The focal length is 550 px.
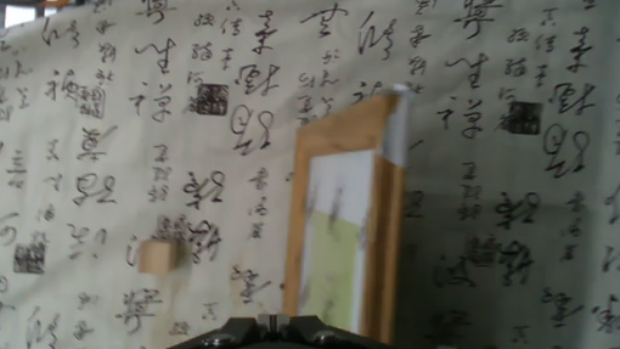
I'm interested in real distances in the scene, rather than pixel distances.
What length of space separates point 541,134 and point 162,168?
373 millimetres

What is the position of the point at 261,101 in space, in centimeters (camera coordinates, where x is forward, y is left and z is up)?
(54.2, 4.8, 7.2)

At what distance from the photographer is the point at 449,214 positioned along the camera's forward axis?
0.545 metres

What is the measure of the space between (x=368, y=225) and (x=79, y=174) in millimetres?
357

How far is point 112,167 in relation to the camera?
54.0cm

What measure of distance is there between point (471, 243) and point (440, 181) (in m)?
0.067

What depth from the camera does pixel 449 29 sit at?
21.41 inches

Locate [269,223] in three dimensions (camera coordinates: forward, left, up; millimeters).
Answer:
(543, 40, -48)

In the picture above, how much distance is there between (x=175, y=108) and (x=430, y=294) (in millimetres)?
312

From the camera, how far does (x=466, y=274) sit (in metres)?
0.546

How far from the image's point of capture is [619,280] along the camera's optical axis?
1.798 feet

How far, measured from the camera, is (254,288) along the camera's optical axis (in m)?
0.543

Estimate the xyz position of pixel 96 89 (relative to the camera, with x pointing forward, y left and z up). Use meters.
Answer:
(0.541, 0.214, 0.085)

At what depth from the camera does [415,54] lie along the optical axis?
544 mm

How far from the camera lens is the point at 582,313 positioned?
54.8 centimetres

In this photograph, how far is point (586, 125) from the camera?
547 millimetres

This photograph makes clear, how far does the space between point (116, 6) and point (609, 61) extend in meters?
0.477

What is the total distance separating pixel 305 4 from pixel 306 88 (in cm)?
8.1
